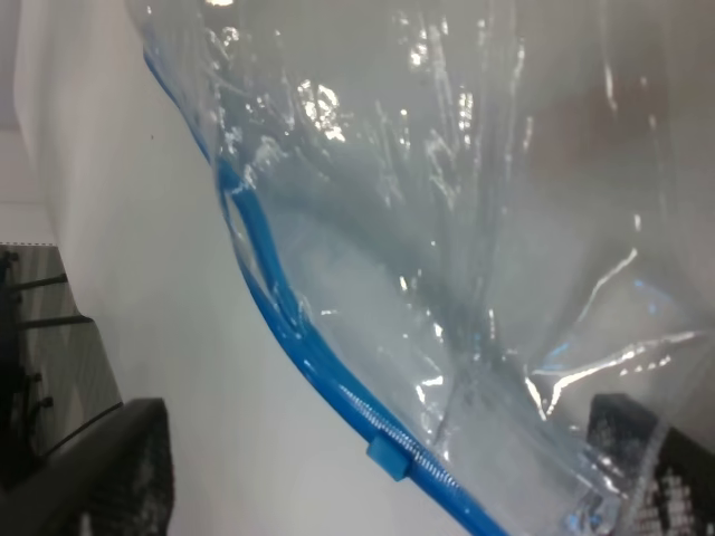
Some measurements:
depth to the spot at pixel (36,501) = 8 centimeters
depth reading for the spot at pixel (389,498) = 18 centimeters
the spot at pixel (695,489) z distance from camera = 9 centimeters
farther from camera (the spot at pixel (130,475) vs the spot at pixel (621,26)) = the spot at pixel (621,26)
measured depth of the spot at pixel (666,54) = 12 centimeters
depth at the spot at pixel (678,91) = 12 centimeters
